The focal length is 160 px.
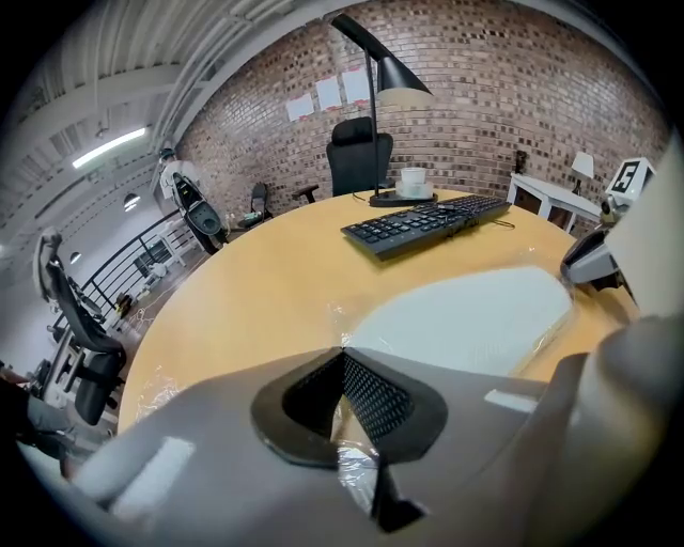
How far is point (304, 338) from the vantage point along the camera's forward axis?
162 mm

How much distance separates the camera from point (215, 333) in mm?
184

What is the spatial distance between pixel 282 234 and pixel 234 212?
314.0 cm

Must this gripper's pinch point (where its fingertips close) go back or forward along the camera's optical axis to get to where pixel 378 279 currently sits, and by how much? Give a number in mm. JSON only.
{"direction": "forward", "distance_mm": 102}

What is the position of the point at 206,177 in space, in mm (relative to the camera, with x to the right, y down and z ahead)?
(-2662, -1861, 2395)

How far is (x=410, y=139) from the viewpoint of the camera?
107.8cm

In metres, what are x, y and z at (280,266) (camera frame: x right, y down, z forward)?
(-0.109, -0.008, 0.284)

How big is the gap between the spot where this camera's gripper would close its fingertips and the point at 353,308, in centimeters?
7.3

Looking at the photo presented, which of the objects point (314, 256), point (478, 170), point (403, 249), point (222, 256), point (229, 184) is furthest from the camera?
point (229, 184)

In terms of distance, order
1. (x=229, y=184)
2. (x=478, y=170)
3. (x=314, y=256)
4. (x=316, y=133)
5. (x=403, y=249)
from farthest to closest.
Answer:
(x=229, y=184) → (x=316, y=133) → (x=478, y=170) → (x=314, y=256) → (x=403, y=249)

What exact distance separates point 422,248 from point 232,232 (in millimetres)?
3849

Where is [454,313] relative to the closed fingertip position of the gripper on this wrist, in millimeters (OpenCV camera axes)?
(91, -16, 11)

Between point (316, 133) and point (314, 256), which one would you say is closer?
point (314, 256)

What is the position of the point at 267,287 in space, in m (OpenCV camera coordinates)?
(-0.115, 0.027, 0.242)

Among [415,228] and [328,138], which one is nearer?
[415,228]

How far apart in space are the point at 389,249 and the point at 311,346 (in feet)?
0.513

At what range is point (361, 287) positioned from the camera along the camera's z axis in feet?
0.672

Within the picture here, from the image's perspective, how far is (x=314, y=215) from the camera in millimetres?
474

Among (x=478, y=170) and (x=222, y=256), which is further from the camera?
(x=478, y=170)

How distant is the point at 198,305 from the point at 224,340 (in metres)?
0.139

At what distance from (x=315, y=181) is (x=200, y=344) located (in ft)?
6.277

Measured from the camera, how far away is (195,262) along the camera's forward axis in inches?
97.91

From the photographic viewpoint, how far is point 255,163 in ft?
6.030

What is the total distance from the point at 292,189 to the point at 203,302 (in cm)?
202.8

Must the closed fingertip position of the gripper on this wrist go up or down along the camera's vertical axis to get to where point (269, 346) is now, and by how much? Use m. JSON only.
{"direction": "down", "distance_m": 0.030}

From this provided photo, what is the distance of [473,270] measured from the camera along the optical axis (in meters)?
0.188

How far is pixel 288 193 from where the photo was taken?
196.8 centimetres
